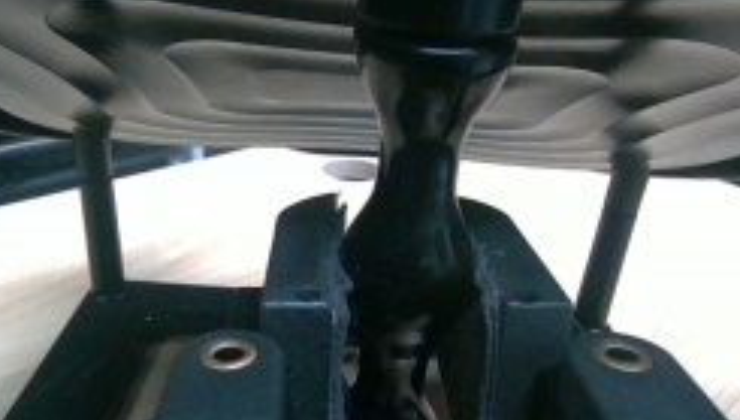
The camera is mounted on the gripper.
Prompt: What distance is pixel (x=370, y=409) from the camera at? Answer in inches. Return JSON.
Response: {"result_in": 4}

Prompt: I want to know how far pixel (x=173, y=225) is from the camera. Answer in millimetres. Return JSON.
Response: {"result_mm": 426}

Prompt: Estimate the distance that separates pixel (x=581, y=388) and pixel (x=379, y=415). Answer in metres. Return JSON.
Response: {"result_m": 0.03}

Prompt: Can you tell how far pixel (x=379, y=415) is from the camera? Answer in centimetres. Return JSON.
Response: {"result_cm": 9}

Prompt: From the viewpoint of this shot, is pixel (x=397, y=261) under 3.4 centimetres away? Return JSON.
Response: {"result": false}

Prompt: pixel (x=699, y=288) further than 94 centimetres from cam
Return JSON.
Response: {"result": false}

